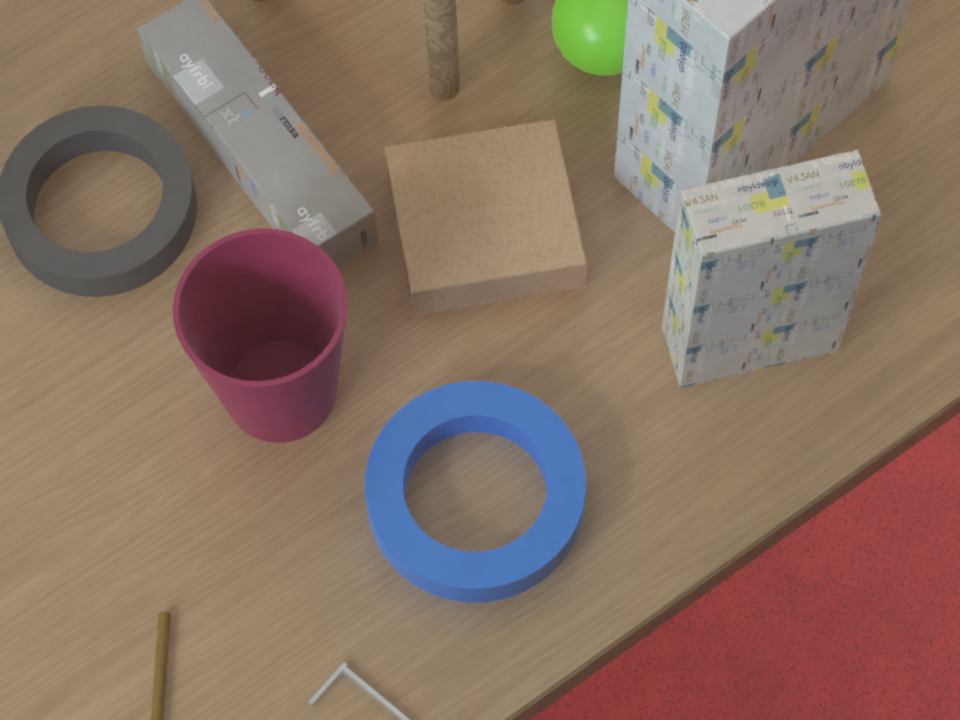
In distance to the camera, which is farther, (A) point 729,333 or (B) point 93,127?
(B) point 93,127

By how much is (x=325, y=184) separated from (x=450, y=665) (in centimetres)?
27.2

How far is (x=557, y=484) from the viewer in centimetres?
118.7

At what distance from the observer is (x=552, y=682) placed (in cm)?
116.9

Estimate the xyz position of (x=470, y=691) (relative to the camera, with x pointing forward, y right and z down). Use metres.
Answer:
(1.168, -0.005, 0.170)

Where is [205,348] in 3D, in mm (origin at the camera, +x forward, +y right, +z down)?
(1186, -143, -6)

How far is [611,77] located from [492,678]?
36.3 centimetres

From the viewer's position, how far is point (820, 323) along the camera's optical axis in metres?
1.197

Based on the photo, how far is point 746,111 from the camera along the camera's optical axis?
1156 millimetres

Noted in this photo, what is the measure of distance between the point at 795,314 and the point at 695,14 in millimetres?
186

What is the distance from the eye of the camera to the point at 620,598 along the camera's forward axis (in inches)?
46.72

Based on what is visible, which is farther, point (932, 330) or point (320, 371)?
point (932, 330)

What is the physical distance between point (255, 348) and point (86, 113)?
170 mm

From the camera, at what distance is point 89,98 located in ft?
4.303

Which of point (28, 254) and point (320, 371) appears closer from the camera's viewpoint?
point (320, 371)

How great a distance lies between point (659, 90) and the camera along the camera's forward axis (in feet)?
3.802

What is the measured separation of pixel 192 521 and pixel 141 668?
83 millimetres

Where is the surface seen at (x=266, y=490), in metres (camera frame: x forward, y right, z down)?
(1.214, -0.114, 0.070)

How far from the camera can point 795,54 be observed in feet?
3.771

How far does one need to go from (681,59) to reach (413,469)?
0.874 ft

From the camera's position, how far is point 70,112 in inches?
50.41
